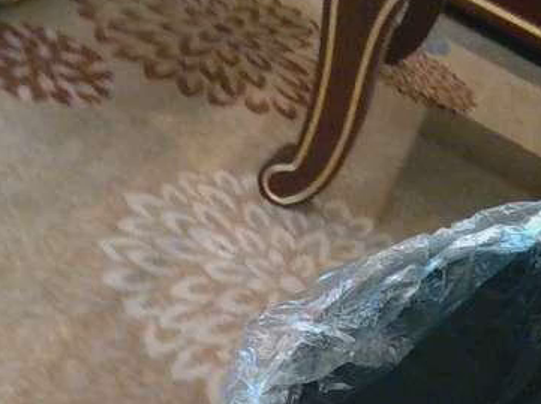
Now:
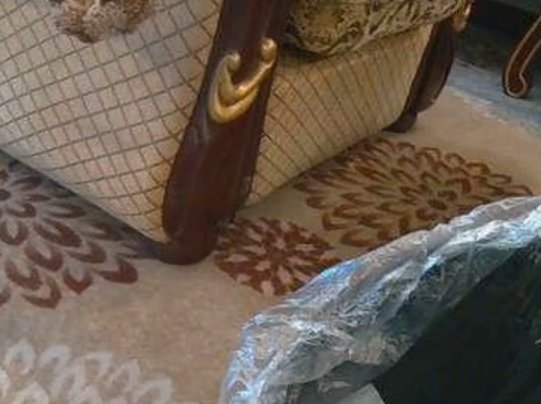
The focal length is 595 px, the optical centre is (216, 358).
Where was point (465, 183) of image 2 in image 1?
[254, 12]
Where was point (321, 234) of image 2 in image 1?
[93, 45]
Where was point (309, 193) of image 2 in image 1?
[81, 3]
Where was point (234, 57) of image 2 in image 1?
out of view
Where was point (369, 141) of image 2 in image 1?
out of view
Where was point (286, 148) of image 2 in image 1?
out of view
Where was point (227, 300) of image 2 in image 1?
out of view
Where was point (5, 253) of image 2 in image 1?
out of view
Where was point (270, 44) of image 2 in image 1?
out of view
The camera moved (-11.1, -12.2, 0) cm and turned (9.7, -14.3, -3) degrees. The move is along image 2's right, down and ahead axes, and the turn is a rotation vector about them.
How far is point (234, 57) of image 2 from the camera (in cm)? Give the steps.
Match in image 1: out of view, so can't triangulate
Depth by eye ≈ 69.8 cm
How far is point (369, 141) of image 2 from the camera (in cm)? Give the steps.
Match in image 1: out of view, so can't triangulate
Depth by eye ≈ 136.5 cm
